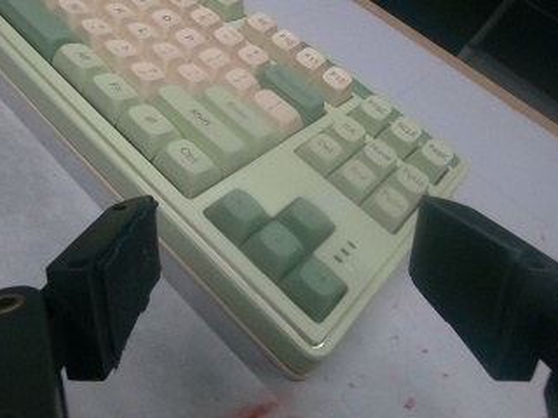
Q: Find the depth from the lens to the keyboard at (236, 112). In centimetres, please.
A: about 17.0 centimetres
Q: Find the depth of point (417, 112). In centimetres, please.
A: about 30.1 centimetres
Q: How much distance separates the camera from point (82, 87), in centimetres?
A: about 15.7 centimetres
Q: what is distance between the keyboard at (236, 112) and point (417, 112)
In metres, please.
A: about 0.185 metres
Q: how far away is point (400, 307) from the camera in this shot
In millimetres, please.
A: about 176 millimetres
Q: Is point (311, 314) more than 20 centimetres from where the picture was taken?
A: no
